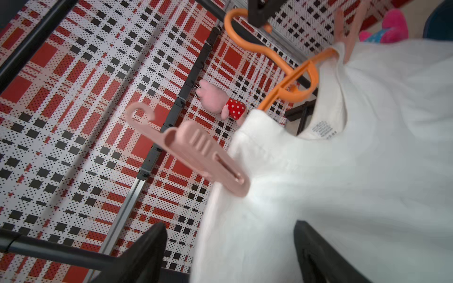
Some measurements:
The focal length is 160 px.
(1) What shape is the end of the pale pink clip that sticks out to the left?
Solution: It's an open, rounded loop with a hook-like look.
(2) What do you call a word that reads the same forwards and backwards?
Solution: It's called a palindrome.
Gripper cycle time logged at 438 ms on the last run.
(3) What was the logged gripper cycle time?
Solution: The logged gripper cycle time was 438 ms.
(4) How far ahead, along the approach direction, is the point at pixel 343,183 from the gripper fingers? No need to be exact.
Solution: Around 30 mm to go.
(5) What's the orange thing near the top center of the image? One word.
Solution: Hanger
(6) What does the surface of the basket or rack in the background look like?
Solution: It's a light-colored grid full of small holes, with red showing in places.
